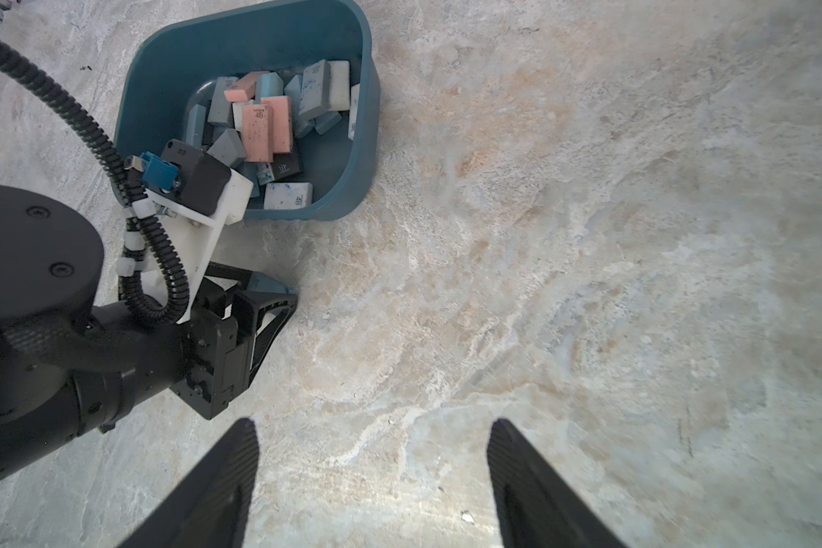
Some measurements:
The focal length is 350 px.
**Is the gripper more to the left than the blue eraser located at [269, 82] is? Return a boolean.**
False

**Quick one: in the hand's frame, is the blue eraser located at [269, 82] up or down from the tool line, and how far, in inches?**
2.7 inches up

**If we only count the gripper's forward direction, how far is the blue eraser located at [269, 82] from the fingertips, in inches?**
11.0 inches

